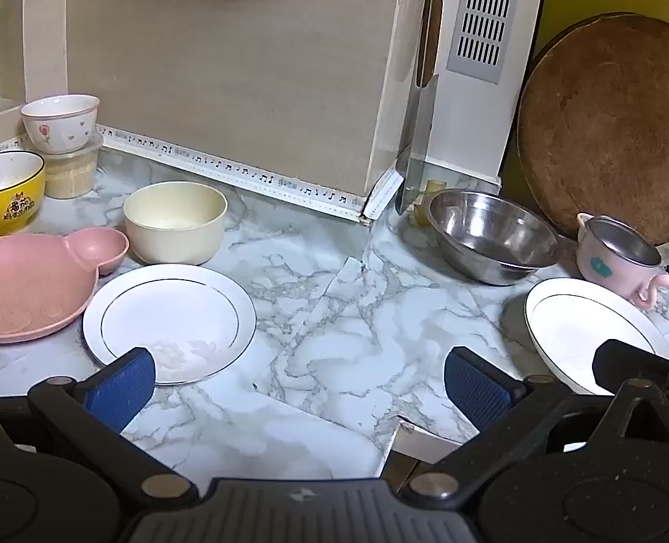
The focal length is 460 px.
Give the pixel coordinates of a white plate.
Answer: column 170, row 321
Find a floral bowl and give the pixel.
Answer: column 60, row 123
